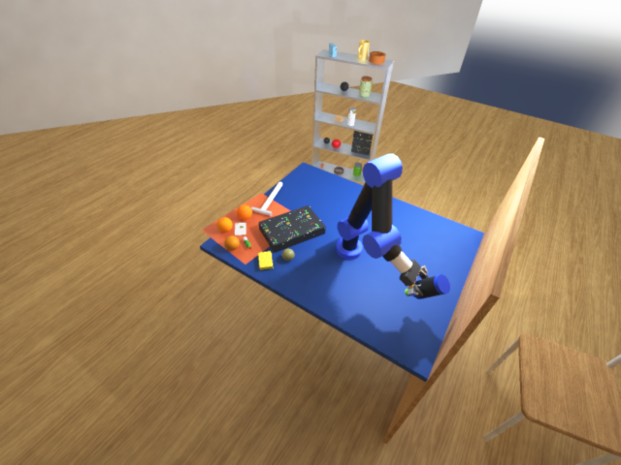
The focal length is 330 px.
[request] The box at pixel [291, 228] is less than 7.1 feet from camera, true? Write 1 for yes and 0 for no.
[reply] 1
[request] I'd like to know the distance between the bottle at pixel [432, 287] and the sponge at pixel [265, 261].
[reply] Around 2.3 feet, point to point.
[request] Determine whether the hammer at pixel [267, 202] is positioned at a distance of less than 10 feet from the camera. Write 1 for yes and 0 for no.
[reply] 1
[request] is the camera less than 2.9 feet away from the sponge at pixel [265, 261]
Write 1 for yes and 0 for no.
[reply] 0
